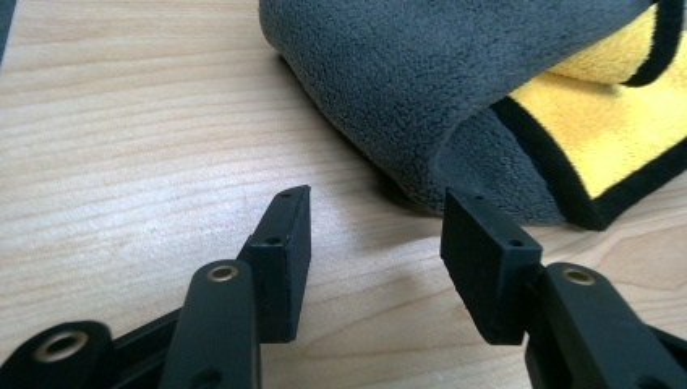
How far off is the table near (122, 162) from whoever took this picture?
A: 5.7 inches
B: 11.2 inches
A: 5.7 inches
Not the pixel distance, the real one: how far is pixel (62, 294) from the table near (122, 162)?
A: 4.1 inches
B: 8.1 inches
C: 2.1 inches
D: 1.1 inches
C: 2.1 inches
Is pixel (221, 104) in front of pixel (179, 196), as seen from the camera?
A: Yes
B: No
B: No
